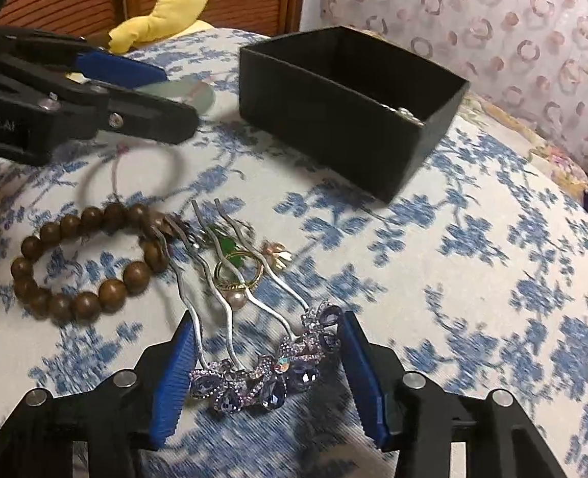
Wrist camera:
the hair comb at <266, 374> distance from viewpoint ... 108 mm.
the point at <455, 15> distance from viewpoint ... 1348 mm.
distance from camera to the pearl at <238, 287> ... 137 mm.
